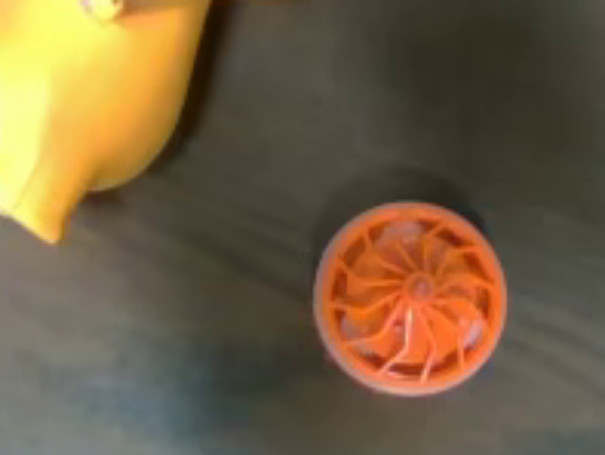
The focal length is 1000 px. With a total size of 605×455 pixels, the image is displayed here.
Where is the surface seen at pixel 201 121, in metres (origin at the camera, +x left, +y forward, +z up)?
(0.028, 0.295, 0.031)

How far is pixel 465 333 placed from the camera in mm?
259

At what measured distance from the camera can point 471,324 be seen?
0.852 feet

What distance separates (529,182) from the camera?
0.296 m

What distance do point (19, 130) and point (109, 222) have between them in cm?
5.8

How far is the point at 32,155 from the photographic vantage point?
0.235m

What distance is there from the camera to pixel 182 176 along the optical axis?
292 millimetres

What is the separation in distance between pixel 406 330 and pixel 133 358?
0.078m

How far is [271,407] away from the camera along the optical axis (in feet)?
0.915

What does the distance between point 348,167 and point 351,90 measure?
0.024 meters

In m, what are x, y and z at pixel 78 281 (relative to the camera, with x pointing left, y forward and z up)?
(0.061, 0.284, -0.015)

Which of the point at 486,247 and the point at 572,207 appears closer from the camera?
the point at 486,247

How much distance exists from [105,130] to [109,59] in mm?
16

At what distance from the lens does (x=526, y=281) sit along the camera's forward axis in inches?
11.39

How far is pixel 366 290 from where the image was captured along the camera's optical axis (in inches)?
10.28

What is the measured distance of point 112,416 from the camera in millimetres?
277

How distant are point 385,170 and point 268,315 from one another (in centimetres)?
5.5

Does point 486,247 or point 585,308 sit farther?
point 585,308

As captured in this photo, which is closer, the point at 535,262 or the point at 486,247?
the point at 486,247

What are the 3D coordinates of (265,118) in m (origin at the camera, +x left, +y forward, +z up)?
(0.010, 0.297, 0.032)

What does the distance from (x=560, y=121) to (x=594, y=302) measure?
56mm
